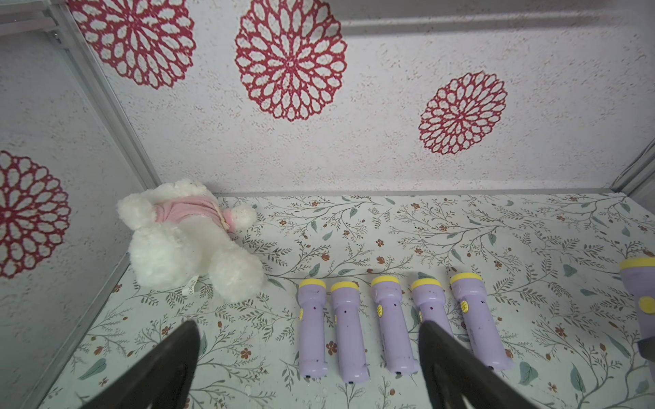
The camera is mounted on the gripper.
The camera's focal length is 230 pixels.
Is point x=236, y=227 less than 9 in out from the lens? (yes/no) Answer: No
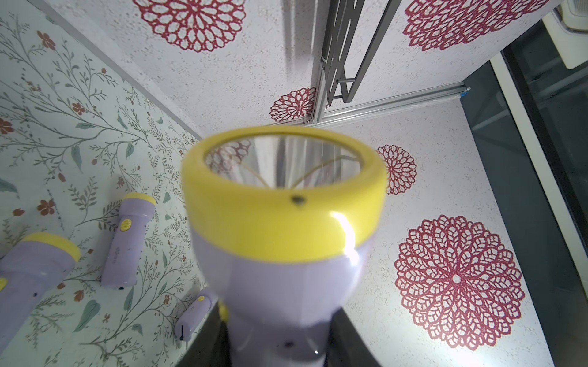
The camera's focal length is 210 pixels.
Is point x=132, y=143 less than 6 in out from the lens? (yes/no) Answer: No
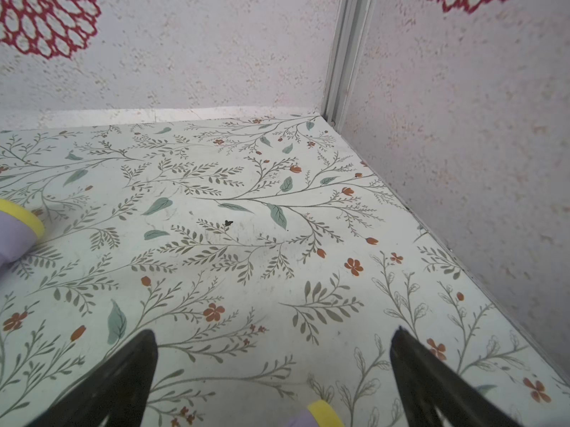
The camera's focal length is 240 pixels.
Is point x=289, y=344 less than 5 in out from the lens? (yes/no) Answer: No
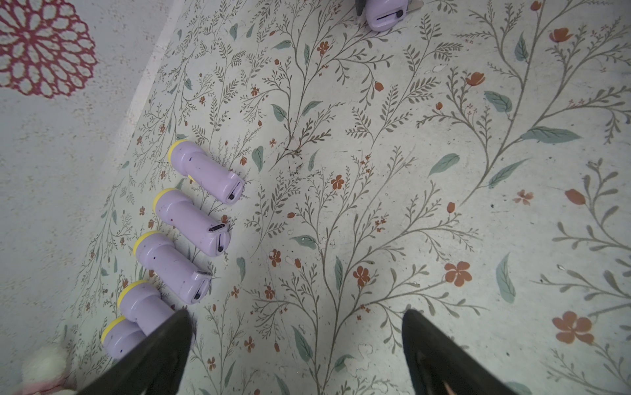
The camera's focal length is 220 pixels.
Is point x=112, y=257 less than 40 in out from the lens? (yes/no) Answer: Yes
